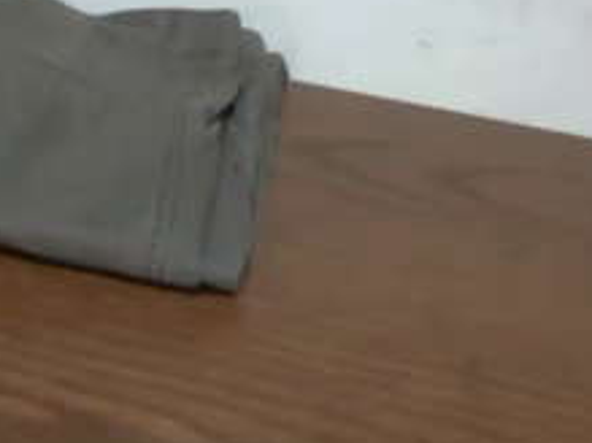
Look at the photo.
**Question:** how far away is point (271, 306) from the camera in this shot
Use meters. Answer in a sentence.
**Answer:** The distance between the lens and point (271, 306) is 0.390 meters.

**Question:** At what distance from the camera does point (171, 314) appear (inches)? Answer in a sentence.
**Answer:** Point (171, 314) has a depth from the camera of 14.8 inches.

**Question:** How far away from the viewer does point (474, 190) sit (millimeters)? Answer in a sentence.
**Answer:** Point (474, 190) is at a depth of 508 millimeters.

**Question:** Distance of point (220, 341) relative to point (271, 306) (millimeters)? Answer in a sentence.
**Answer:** The distance of point (271, 306) from point (220, 341) is about 34 millimeters.

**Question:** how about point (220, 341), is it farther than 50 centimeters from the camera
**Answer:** No.

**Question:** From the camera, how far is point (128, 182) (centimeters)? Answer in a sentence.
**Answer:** The distance from the camera to point (128, 182) is 41.7 centimeters.

